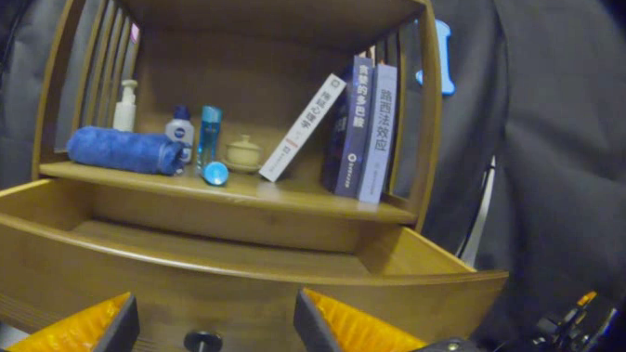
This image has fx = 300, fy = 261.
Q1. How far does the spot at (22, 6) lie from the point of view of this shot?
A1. Somewhere near 0.420 m.

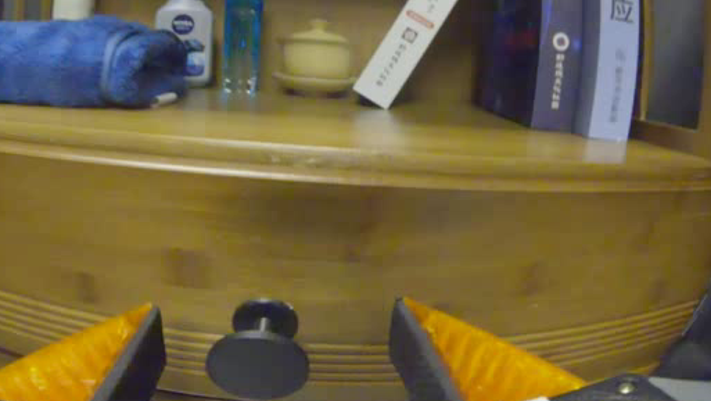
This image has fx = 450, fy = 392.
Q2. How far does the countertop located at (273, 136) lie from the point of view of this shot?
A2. Somewhere near 0.200 m.

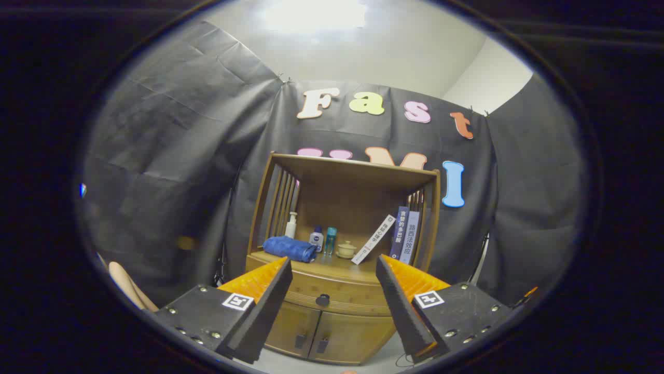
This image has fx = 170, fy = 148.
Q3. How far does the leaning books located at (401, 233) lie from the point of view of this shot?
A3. Somewhere near 0.525 m.

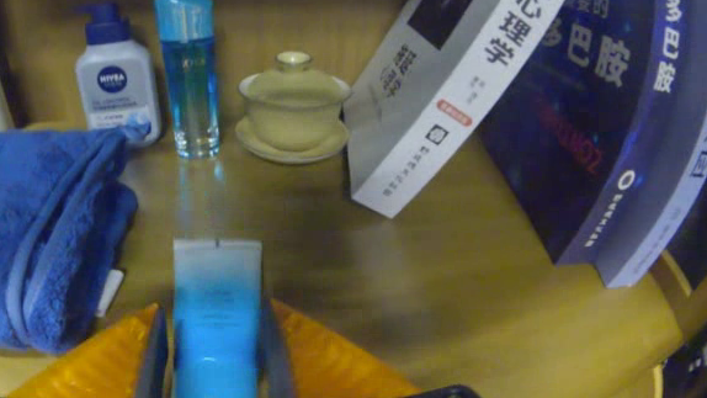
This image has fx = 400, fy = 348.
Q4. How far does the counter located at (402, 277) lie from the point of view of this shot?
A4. Somewhere near 0.217 m.

